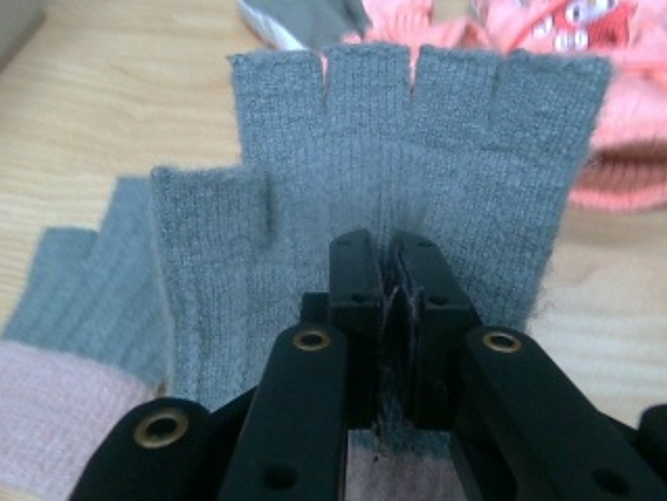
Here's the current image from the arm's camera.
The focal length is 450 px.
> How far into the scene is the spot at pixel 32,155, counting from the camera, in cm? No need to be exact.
The camera is 28cm from the spot at pixel 32,155.
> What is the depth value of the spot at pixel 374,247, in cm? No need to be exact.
Around 10cm.
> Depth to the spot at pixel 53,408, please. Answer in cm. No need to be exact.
The spot at pixel 53,408 sits about 20cm away.
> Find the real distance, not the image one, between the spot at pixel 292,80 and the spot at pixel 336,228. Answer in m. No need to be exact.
About 0.04m, straight-line.
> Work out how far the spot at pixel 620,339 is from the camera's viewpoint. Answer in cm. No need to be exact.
Maybe 19cm.
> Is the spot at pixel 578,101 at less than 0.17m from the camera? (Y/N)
Y
